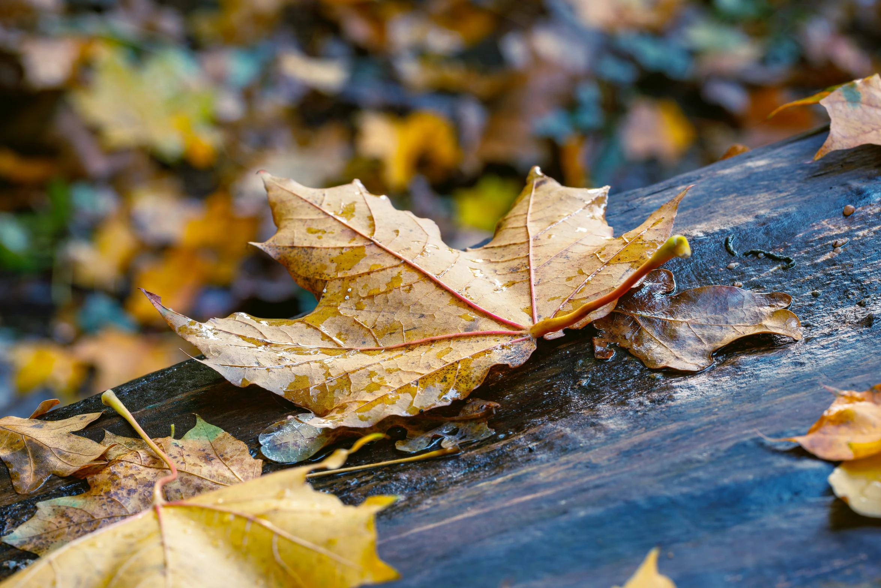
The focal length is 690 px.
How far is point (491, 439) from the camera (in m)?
0.192
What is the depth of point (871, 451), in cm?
15.7
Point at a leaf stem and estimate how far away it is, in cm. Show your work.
Pixel: (622, 289)
Edge pixels: (534, 337), (687, 241)
Size in the image = √((687 - 534)² + (337 - 241)²) = 181 px
Actual size ≈ 5.0 cm
Distance from the camera = focal length × actual size / size in the image = 690 × 5.0 / 181 = 19.1 cm
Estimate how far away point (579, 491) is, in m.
0.172
